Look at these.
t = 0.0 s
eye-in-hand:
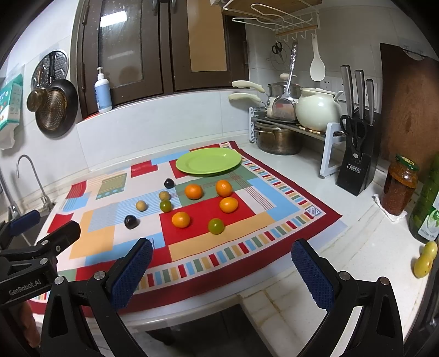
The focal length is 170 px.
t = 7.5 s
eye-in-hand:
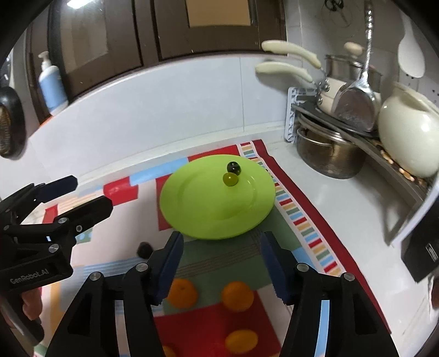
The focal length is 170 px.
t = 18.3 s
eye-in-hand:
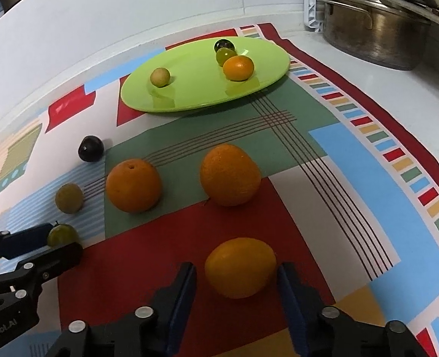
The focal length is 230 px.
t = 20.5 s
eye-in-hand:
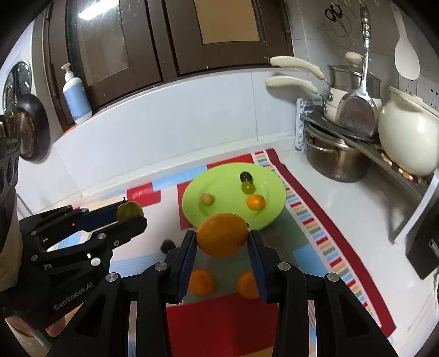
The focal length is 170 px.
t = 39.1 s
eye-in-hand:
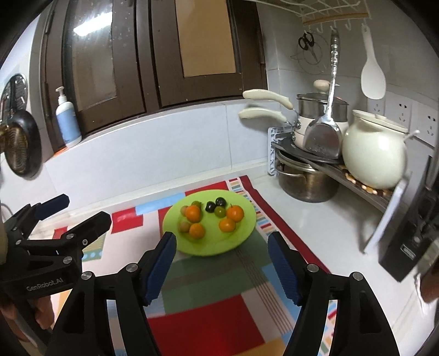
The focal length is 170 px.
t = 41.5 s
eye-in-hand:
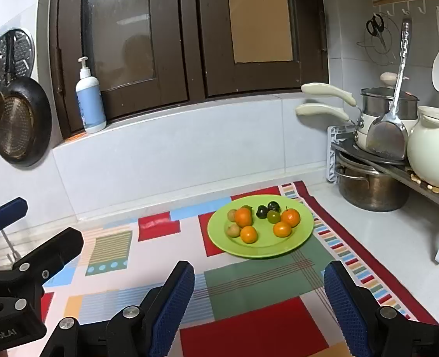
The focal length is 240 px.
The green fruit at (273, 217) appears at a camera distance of 49 centimeters.
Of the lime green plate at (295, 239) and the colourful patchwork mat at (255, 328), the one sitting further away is the lime green plate.
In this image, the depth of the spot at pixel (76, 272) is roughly 44 centimeters.
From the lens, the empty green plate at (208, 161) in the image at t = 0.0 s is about 59 centimeters away.
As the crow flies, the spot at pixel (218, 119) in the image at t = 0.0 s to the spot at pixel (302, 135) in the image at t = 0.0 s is 35 centimeters.
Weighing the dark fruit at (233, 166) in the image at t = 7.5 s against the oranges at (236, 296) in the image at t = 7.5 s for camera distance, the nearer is the oranges.
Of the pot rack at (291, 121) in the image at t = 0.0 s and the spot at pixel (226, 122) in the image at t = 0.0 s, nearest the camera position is the pot rack at (291, 121) in the image at t = 0.0 s.
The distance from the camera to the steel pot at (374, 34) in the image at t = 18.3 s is 25 centimeters.
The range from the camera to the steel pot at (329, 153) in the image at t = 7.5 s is 31 centimeters.
